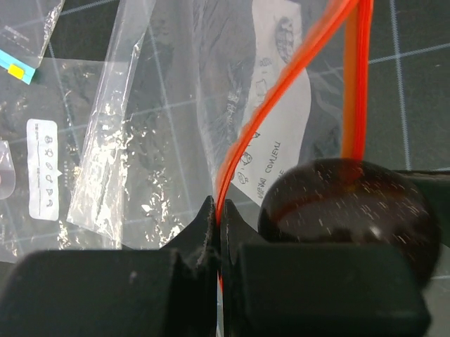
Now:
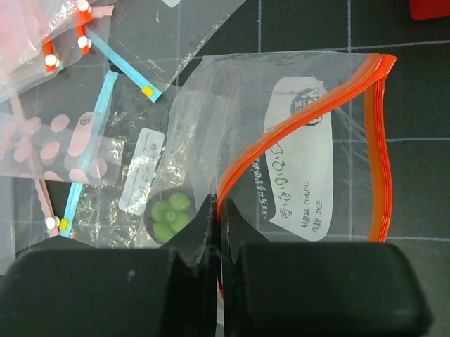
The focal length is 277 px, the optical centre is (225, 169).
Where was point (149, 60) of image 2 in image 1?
[7, 28]
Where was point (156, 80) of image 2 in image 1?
[23, 54]
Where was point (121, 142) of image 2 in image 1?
[6, 141]
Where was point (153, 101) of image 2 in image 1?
[28, 83]
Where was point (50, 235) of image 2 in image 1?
out of view
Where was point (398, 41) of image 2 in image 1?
out of view
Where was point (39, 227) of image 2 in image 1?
out of view
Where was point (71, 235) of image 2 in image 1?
out of view
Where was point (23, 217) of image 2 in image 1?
out of view
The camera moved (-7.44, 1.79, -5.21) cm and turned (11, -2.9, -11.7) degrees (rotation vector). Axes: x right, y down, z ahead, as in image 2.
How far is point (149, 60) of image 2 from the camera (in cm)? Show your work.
Match in image 1: (7, 28)
Lens distortion: small
Corrected for the turn = (7, 28) rotated by (-11, 2.9, 11.7) degrees = (69, 59)
Parallax in x = 69 - 149 = -80 px
Pixels from centre = 69 - 225 = -156 px
Depth = (focal length · move right - pixels from centre · move ahead) / parallax = (277 · (-7.44) - (-156) · (-5.21)) / (-80) = (-2060.88 - 812.76) / (-80) = -2873.64 / (-80) = 35.9 cm
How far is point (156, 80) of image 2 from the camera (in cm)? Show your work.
Match in image 1: (23, 54)
Lens distortion: small
Corrected for the turn = (23, 54) rotated by (-11, 2.9, 11.7) degrees = (76, 82)
Parallax in x = 76 - 156 = -80 px
Pixels from centre = 76 - 225 = -149 px
Depth = (focal length · move right - pixels from centre · move ahead) / parallax = (277 · (-7.44) - (-149) · (-5.21)) / (-80) = (-2060.88 - 776.29) / (-80) = -2837.17 / (-80) = 35.5 cm
